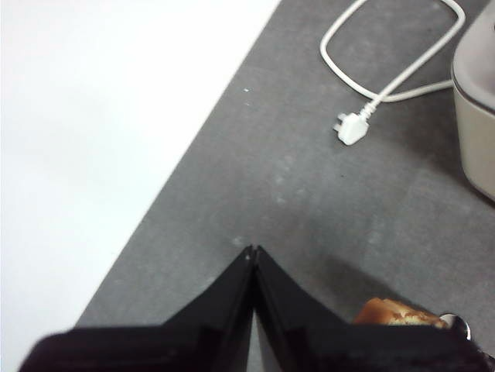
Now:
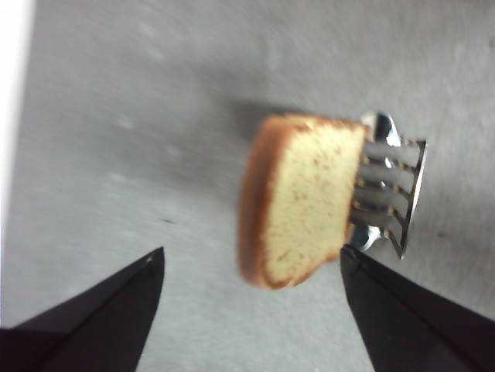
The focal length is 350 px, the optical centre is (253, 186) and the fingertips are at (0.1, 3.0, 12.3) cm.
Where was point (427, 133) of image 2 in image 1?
out of view
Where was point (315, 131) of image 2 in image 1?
[404, 320]
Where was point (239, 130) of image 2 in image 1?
[328, 281]
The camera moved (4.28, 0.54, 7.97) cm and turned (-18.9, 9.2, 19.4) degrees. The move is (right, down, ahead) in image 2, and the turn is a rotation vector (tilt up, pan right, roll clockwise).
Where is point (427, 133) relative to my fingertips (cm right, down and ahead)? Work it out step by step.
In image 1: out of view, so can't triangulate
Depth by eye ~ 27.8 cm
Right of the camera ~ 13.7 cm
Down from the camera ~ -4.1 cm
From the fingertips = (right, down, depth) - fingertips = (13.7, -4.1, 27.8) - (0.1, 3.0, 12.3) = (13.6, -7.1, 15.5) cm
Between the fingers? no
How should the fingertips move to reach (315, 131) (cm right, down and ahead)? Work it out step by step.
In image 1: (404, 320)
Lens distortion: small
Corrected for the turn = (404, 320) rotated by (18.9, -9.2, -19.4) degrees = (350, 154)
Shift in x = 350 - 315 = 35 px
Pixels from centre = 350 - 253 = 97 px
Depth = (focal length * move right - pixels from centre * move ahead) / shift = (350 * 4.28 - 97 * 7.97) / 35 = (1498 - 773.09) / 35 = 724.91 / 35 = 20.7 cm
Right of the camera = (x - centre x) * depth / focal length = (315 - 253) * 20.7 / 350 = 3.7 cm
Down from the camera = (y - centre y) * depth / focal length = (131 - 186) * 20.7 / 350 = -3.3 cm
From the fingertips = (right, down, depth) - fingertips = (3.7, -3.3, 20.7) - (0.1, 3.0, 12.3) = (3.6, -6.3, 8.4) cm
Between the fingers? no
